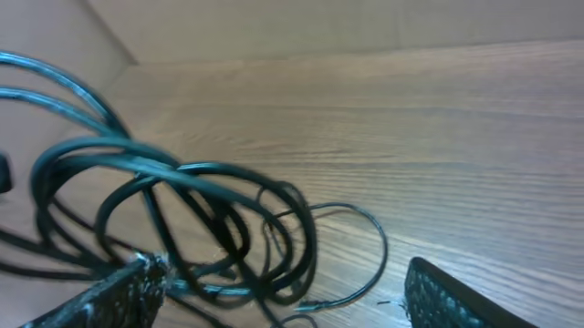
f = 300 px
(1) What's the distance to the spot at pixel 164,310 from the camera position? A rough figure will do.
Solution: 41 centimetres.
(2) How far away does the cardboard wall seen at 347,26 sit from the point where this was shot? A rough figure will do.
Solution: 58 centimetres.
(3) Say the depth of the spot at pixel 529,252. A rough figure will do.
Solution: 30 centimetres.
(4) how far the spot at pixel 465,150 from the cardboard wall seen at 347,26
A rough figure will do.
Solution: 33 centimetres.
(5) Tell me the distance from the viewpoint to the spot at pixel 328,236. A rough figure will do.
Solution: 39 centimetres.
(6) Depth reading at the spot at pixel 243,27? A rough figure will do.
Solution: 68 centimetres.
